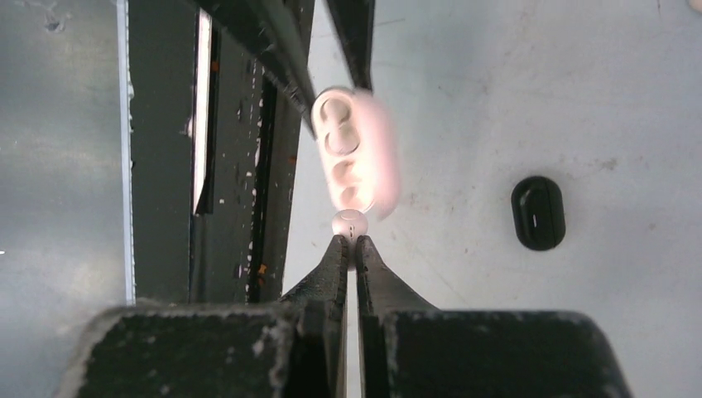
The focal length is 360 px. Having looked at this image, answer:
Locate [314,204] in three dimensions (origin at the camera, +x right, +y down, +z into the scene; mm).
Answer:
(-36, 4, 330)

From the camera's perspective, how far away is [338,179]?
185 mm

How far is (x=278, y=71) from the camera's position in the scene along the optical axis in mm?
154

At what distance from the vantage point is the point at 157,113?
312 mm

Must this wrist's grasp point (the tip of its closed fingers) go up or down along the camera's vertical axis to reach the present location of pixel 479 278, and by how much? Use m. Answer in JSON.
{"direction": "down", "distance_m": 0.057}

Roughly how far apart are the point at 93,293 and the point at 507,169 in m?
0.431

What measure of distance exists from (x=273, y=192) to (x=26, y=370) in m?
0.372

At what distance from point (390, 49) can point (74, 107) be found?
0.939 feet

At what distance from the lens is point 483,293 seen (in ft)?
1.122

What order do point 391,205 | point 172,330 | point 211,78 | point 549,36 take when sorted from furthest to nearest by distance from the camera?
point 211,78 → point 549,36 → point 391,205 → point 172,330

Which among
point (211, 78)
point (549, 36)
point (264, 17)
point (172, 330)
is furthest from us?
point (211, 78)

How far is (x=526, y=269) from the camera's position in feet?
1.088

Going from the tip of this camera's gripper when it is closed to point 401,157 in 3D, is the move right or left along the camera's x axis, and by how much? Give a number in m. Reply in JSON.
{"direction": "right", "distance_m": 0.043}

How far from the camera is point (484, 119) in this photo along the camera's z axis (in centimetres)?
29.8

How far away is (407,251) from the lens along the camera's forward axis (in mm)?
336

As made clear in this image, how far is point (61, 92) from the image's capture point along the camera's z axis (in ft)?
1.033

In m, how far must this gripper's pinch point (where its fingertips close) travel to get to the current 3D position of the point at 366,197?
0.040

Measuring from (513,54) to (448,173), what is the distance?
0.108 m

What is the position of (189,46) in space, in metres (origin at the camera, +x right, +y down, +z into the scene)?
(-0.138, -0.128, 0.296)

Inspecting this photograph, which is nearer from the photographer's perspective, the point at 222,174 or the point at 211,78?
the point at 211,78

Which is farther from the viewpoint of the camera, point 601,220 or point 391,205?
point 601,220

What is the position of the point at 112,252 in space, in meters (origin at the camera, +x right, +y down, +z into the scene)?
(-0.244, 0.053, 0.356)

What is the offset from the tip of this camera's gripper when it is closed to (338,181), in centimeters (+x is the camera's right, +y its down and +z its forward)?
(-0.7, -2.7, 3.6)

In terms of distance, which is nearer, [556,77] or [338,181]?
[338,181]

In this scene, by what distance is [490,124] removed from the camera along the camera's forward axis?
11.77 inches

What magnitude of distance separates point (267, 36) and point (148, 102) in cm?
22.6

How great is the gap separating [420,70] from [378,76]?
35mm
